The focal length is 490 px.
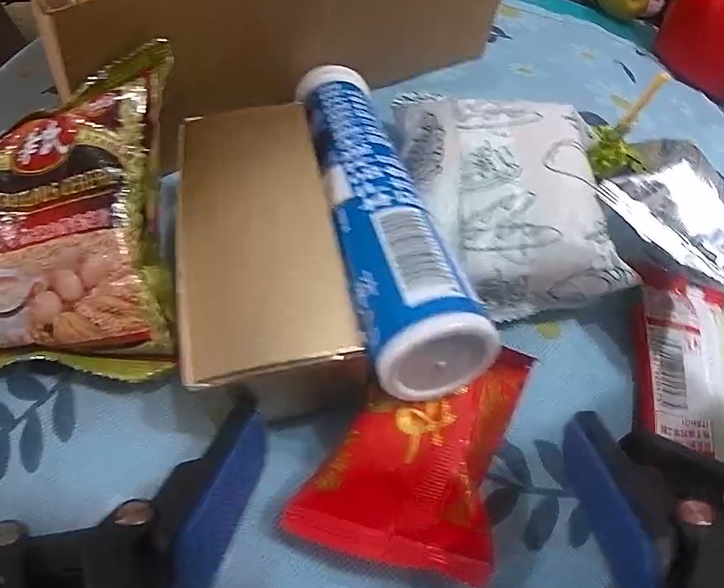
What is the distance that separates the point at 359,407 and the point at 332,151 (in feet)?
0.260

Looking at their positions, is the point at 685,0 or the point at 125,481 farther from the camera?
the point at 685,0

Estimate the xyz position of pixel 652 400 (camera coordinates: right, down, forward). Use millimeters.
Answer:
(100, 38, 144)

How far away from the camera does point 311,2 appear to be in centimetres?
15.6

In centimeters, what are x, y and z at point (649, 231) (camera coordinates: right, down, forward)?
(9.4, -2.1, 13.9)

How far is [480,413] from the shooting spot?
4.68 inches

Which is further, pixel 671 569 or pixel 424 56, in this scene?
pixel 424 56

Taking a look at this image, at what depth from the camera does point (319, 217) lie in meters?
0.132

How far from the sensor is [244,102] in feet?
0.592

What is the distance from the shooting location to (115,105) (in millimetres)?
129

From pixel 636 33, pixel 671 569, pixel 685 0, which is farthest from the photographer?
pixel 636 33

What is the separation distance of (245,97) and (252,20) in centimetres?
3.6

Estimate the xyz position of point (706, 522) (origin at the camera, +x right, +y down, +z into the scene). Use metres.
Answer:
(0.058, 0.040, 0.060)

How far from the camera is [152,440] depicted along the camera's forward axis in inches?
5.06

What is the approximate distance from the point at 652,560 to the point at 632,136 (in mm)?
248

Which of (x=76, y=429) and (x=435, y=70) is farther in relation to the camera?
(x=435, y=70)

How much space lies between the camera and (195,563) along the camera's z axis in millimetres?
73

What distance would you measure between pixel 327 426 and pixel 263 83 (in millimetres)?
132

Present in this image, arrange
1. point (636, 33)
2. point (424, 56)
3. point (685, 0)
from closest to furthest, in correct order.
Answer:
point (424, 56) < point (685, 0) < point (636, 33)

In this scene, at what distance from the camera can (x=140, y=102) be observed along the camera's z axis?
13.4 cm

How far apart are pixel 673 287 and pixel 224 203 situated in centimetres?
16.6

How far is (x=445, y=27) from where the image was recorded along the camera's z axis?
220 millimetres

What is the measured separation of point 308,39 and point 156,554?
17.8 centimetres
